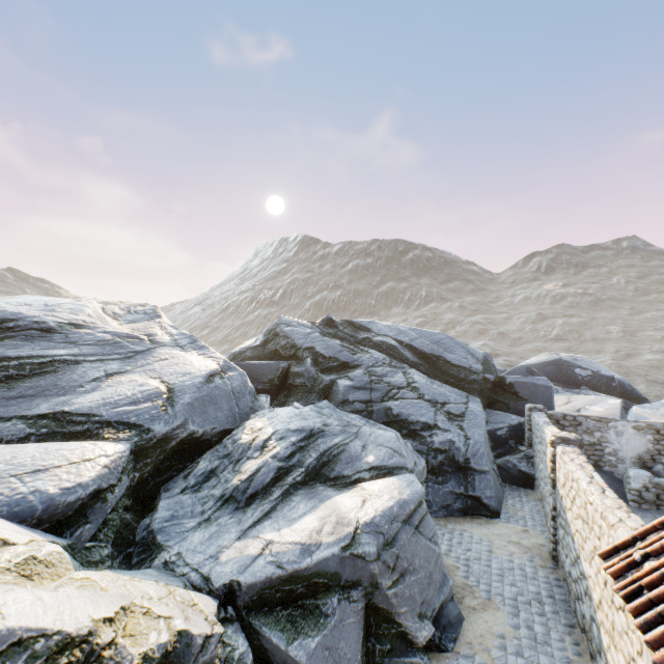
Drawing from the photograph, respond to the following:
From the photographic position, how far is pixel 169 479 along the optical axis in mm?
8211

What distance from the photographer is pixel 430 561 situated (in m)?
6.50

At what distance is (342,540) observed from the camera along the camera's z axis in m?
5.70

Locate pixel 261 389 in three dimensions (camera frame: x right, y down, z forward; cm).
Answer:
(-332, 273, 1576)

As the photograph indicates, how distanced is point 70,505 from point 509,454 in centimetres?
1502

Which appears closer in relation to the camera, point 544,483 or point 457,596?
point 457,596

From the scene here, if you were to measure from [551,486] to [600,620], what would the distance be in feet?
12.3

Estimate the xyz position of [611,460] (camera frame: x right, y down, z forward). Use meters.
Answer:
(10.94, 5.01, 12.98)

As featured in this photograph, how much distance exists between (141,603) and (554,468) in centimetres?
921

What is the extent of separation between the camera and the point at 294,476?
25.6 feet

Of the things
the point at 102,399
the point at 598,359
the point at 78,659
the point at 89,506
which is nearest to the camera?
the point at 78,659

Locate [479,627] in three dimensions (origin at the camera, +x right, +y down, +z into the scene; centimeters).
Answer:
(286, 570, 641)

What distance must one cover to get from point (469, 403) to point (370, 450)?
671 centimetres

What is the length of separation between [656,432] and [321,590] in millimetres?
14387

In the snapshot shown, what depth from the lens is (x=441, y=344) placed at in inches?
729

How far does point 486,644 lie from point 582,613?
1.97 meters

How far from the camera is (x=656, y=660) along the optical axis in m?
2.44

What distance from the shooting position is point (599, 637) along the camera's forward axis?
17.2 feet

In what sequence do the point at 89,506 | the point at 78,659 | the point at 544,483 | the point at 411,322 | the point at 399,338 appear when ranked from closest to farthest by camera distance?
the point at 78,659 → the point at 89,506 → the point at 544,483 → the point at 399,338 → the point at 411,322

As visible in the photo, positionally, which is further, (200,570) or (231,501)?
(231,501)

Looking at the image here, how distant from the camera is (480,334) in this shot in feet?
196

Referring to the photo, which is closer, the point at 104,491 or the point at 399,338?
the point at 104,491

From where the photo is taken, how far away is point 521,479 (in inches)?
533
